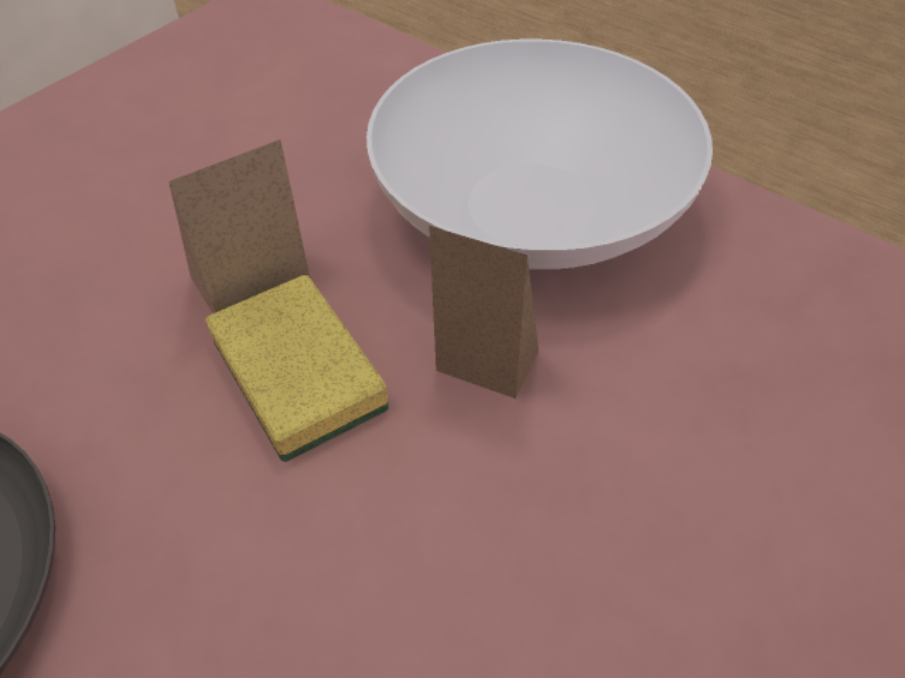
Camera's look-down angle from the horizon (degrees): 50
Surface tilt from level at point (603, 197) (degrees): 28
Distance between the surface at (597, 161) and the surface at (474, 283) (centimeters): 23
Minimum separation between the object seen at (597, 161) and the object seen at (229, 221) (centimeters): 6
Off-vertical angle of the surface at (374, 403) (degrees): 1
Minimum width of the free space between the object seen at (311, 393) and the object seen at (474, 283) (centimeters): 4
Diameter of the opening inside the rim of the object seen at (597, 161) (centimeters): 22
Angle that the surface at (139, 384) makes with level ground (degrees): 0
